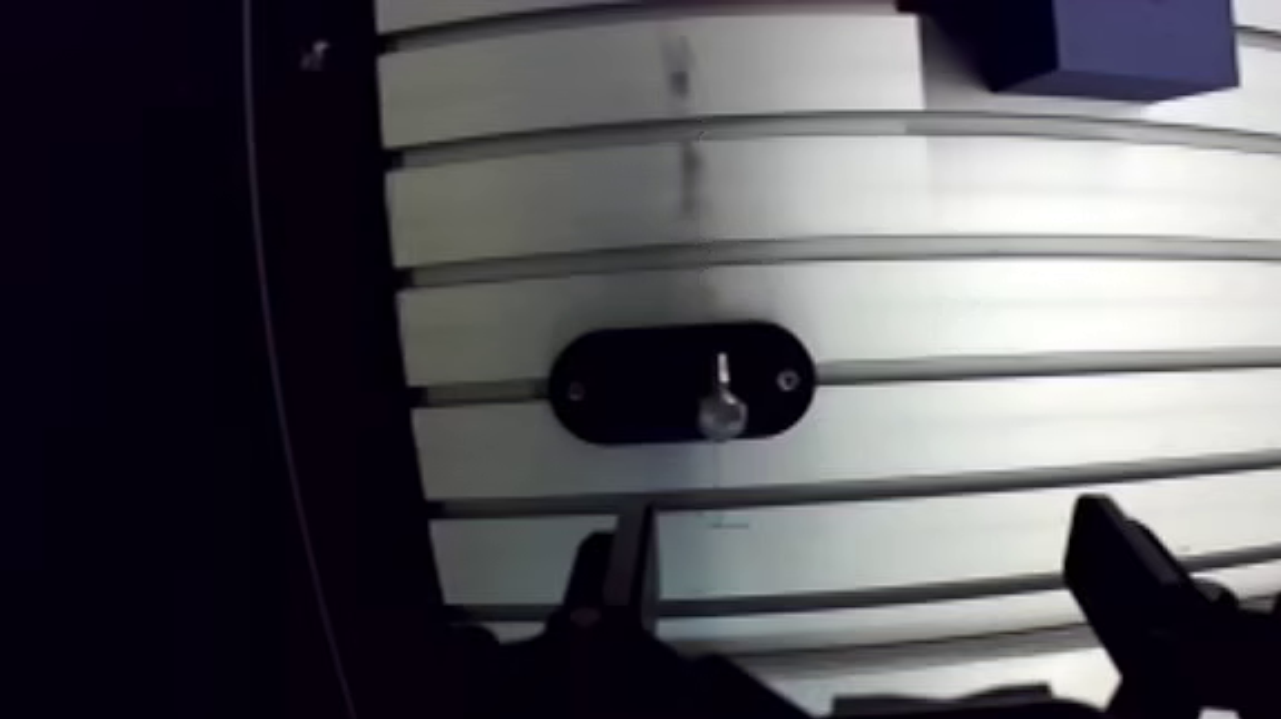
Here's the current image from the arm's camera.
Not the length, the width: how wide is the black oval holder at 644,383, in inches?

1.8 in or so.

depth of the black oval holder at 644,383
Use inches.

12.8 in or so.

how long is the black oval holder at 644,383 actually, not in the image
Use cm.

It comes to about 10.5 cm.

